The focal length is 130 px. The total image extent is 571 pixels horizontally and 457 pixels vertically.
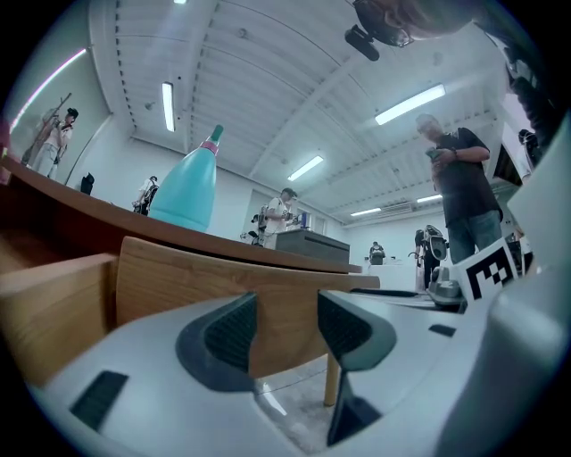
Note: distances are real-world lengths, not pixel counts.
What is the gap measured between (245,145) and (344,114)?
2.11 meters

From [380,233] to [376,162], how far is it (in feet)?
10.26

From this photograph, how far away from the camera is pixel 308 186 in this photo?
13.298 ft

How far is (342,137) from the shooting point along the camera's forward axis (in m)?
2.16

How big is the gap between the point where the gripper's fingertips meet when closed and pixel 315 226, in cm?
494.3

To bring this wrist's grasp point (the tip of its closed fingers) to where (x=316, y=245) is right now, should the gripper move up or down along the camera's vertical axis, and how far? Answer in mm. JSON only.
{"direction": "down", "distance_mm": 114}

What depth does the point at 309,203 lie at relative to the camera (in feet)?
15.70

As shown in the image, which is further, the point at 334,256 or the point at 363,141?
the point at 363,141

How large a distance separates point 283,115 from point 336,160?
4.969 feet

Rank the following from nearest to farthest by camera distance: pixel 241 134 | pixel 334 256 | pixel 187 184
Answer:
pixel 187 184
pixel 334 256
pixel 241 134

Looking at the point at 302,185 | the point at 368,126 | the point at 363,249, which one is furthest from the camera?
the point at 363,249

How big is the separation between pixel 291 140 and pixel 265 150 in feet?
1.97

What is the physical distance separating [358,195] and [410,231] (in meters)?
2.25

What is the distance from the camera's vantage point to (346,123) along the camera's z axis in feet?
6.12

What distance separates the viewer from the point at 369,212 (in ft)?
14.84

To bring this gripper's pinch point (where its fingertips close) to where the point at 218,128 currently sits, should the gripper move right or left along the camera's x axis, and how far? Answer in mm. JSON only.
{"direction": "left", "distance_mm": 117}

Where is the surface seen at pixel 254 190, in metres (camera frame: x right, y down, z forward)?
(-0.944, -1.085, 3.890)

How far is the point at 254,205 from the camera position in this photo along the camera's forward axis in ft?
12.57

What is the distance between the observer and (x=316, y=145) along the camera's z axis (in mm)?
2502

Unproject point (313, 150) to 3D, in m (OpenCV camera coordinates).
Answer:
(0.583, -1.637, 2.627)

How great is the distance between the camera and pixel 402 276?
4.955ft

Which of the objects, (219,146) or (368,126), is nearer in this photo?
(368,126)

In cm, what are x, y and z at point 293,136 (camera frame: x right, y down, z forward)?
(13.3, -178.5, 235.3)

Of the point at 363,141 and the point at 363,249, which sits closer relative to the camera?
the point at 363,141

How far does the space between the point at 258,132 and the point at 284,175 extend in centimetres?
146.6

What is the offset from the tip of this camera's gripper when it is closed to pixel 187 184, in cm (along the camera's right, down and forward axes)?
(-12.2, -10.3, 2.2)

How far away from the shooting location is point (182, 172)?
0.13 metres
